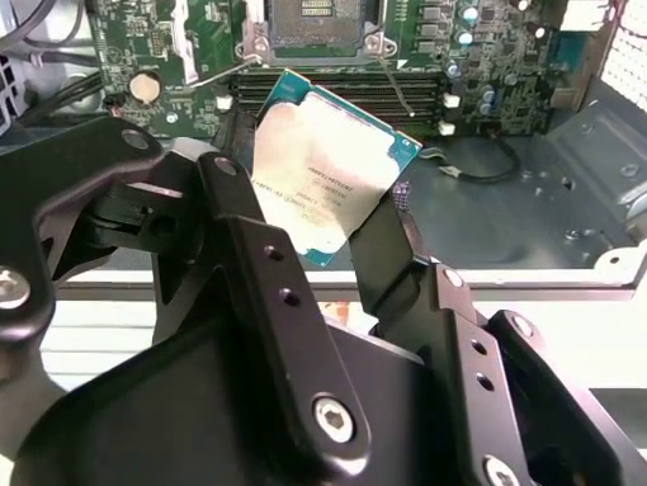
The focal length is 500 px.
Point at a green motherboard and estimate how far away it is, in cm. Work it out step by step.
Pixel: (407, 8)
Edge pixels: (91, 20), (585, 20)
Apparent size = 585 - 91 = 494 px
Physical size ≈ 29.1 cm
Distance from the camera = focal length × physical size / apparent size = 500 × 29.1 / 494 = 29.5 cm
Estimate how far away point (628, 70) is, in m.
0.265
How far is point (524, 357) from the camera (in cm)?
10.5
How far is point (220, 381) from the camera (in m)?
0.068
